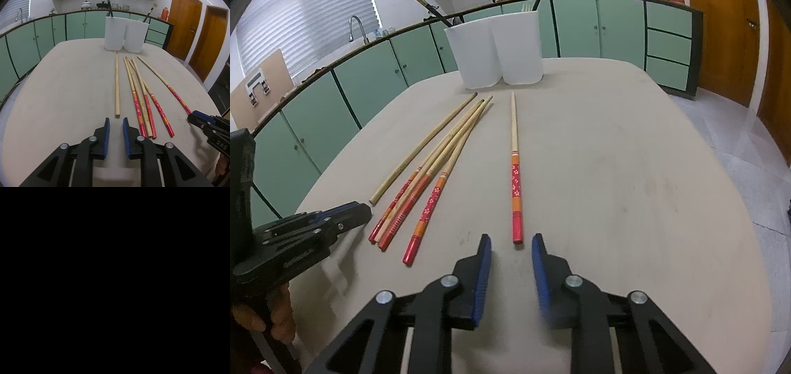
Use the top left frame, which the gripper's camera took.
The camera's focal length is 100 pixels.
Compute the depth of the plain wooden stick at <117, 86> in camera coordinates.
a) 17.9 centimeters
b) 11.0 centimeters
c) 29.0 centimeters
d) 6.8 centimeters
a)
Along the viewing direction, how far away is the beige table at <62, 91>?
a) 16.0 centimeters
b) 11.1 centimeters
a)
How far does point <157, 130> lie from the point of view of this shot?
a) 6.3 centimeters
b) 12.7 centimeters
b)
